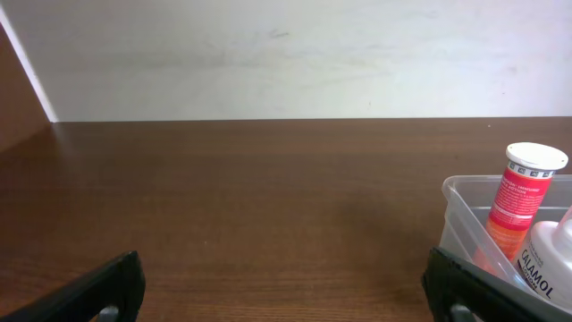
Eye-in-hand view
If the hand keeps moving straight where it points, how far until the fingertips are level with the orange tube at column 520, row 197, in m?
0.112 m from the fingertips.
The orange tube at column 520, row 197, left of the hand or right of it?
I'm going with right.
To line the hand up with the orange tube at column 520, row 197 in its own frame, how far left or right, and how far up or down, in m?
You'd move 0.176 m right and 0.047 m down.
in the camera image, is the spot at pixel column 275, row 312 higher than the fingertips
No.
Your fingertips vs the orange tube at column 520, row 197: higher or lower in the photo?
In the photo, the fingertips appear lower than the orange tube at column 520, row 197.
